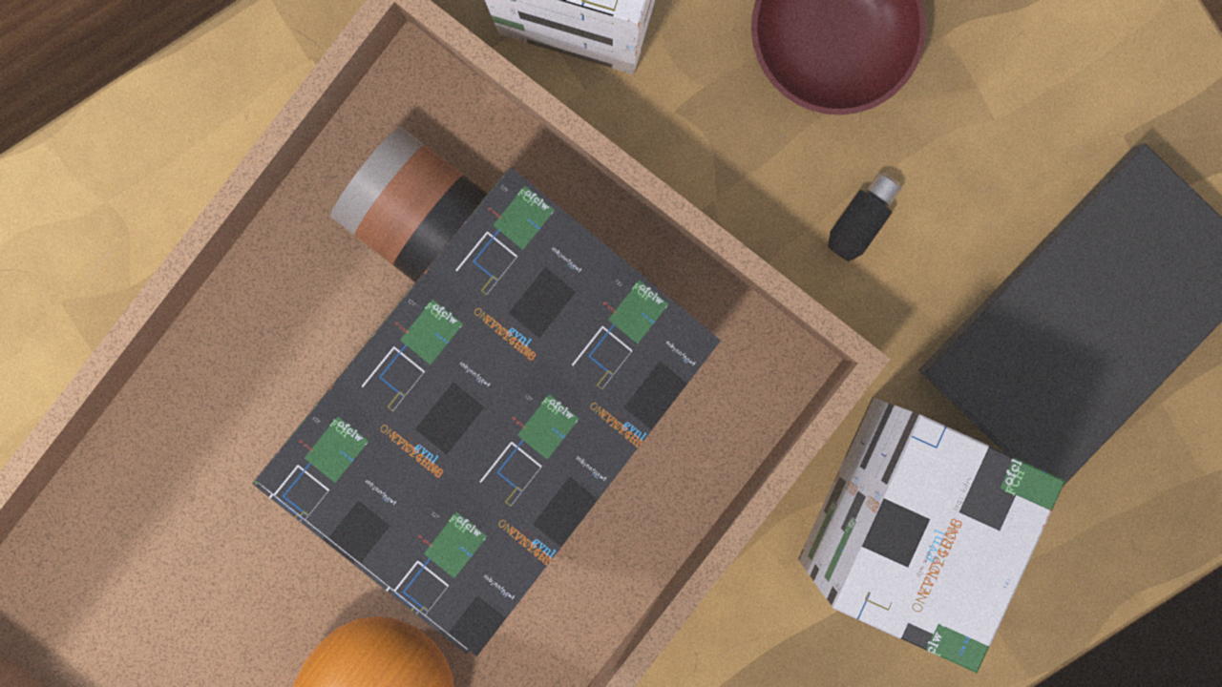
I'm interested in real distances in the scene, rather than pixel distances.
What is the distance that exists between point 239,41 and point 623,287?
0.25 metres

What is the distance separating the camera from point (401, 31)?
3.794ft

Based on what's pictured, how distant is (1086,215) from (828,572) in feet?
0.77

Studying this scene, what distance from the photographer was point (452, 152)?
3.798 ft

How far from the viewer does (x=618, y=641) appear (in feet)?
3.81

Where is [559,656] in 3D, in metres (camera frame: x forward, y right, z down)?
(1.163, -0.026, 0.159)

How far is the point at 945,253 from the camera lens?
116.2 centimetres

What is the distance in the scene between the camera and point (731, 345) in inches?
45.65

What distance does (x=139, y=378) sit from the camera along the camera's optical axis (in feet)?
3.81

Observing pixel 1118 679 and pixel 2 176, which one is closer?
pixel 2 176

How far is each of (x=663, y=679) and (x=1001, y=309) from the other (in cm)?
25.3

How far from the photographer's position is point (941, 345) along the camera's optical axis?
1160 millimetres

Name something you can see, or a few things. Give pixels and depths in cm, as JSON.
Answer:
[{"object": "book", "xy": [488, 413], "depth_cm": 105.2}]

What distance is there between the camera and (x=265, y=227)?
1.16 m

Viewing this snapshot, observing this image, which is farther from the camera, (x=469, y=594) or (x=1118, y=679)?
(x=1118, y=679)

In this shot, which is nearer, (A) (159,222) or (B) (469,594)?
(B) (469,594)

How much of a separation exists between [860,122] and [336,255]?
0.27 m

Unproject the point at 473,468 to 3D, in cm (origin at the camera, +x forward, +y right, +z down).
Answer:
(104.8, -6.3, 5.7)
